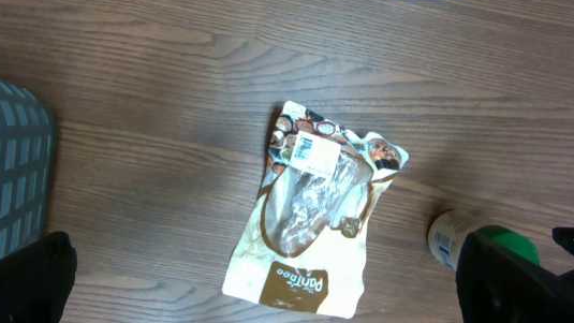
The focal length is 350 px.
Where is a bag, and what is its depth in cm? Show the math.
Position in the image: (297, 262)
Opposite edges: (259, 198), (365, 233)
Apparent size = √((365 - 259)² + (233 - 198)²) = 112 px
True size ≈ 12.9 cm
Depth = focal length × true size / apparent size = 350 × 12.9 / 112 = 40.3 cm
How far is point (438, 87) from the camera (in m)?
0.409
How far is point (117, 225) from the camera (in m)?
0.388
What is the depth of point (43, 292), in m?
0.079
